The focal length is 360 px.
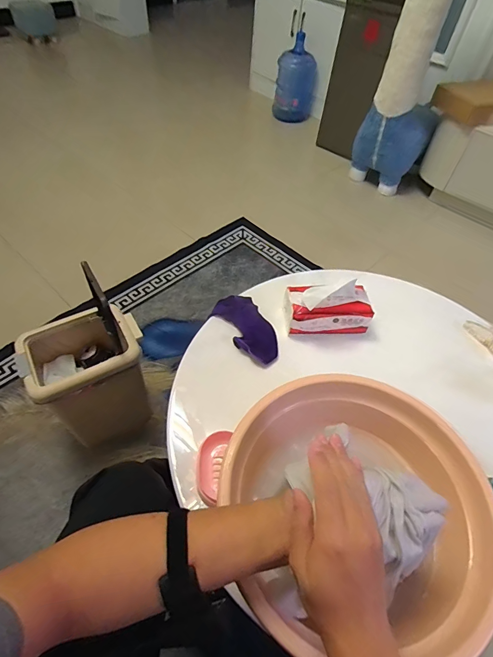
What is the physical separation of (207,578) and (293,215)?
190.4 centimetres

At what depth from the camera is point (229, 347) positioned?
2.548 ft

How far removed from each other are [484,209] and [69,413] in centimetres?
202.0

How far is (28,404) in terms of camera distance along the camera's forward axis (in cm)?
106.0

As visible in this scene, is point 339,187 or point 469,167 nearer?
point 469,167

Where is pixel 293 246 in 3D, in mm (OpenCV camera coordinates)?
(221, -389, 1719)

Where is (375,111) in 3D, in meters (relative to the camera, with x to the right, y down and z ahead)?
(0.610, -1.028, 1.728)

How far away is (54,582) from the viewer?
33.0 centimetres

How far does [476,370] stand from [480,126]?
1410mm

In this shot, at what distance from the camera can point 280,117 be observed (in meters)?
2.549

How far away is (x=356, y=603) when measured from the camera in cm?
30.1

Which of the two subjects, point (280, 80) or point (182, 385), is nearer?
point (182, 385)

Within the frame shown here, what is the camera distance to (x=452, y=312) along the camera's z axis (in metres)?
0.845

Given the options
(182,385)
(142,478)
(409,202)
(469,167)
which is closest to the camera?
(142,478)

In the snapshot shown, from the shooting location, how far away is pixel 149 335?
124.4 cm

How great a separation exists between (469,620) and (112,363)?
715 mm

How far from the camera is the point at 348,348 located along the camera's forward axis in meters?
0.816

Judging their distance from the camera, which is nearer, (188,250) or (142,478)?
(142,478)

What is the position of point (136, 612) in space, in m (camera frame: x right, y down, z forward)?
(-0.106, 0.272, 0.350)

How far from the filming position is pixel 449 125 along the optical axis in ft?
5.602

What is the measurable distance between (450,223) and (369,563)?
197.6 centimetres

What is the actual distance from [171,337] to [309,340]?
0.619 m

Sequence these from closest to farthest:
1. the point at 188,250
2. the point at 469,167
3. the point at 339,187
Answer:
1. the point at 188,250
2. the point at 469,167
3. the point at 339,187
